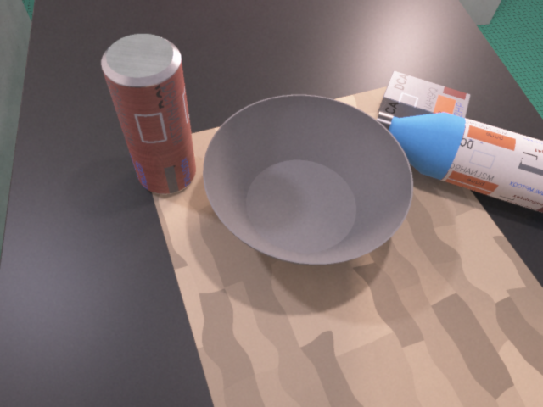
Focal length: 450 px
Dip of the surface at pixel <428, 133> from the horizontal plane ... 38°
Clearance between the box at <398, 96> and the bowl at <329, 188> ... 0.07 metres
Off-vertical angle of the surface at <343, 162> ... 39°
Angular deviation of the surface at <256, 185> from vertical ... 89°
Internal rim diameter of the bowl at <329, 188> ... 0.16 metres
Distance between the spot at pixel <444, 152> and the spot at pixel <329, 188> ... 0.10 metres
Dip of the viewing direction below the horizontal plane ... 57°
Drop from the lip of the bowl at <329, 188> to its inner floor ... 0.05 metres
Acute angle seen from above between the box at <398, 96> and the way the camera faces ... 73°
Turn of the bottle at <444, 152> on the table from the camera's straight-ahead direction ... 74°
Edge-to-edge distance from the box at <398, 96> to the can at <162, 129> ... 0.20 metres
